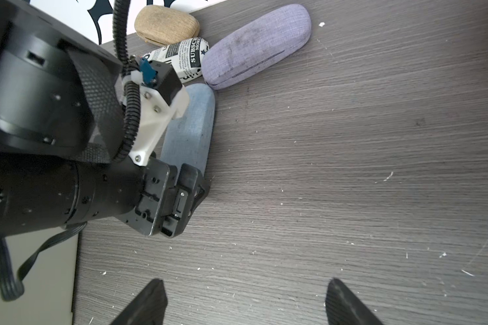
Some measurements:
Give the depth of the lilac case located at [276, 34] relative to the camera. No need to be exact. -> about 28 cm
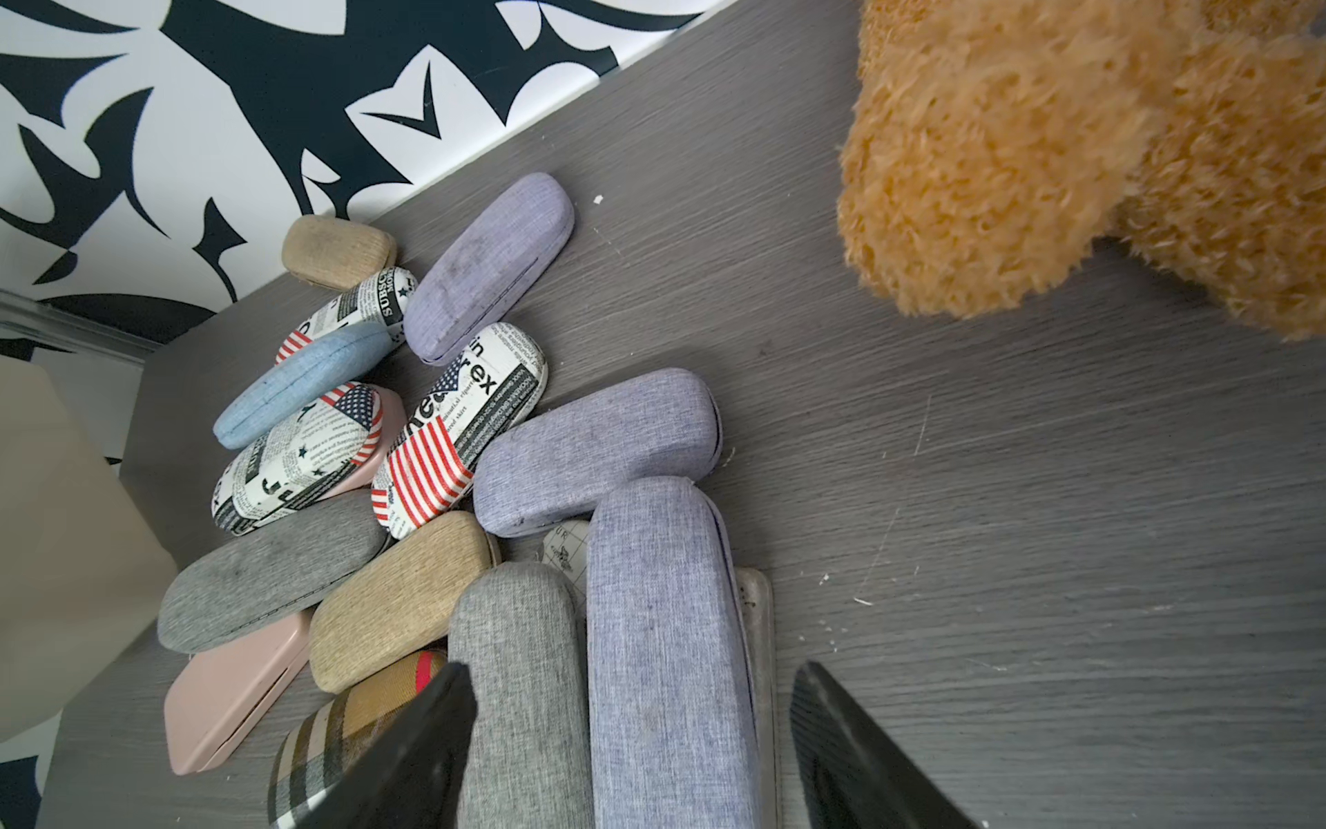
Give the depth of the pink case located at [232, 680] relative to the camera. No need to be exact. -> about 34 cm
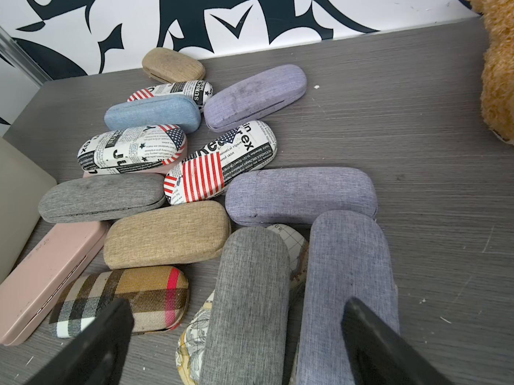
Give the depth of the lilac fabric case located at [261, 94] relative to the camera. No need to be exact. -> about 35 cm
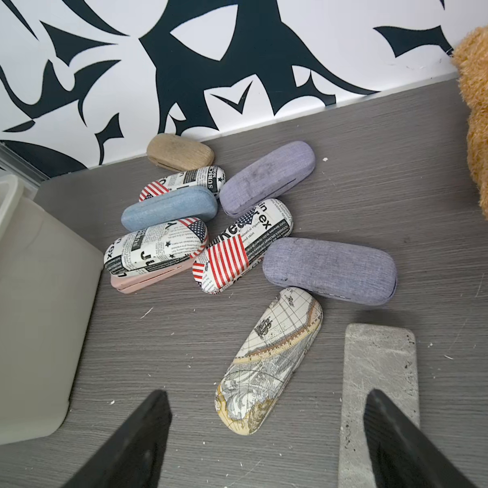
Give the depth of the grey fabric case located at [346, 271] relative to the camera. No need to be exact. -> about 30 cm
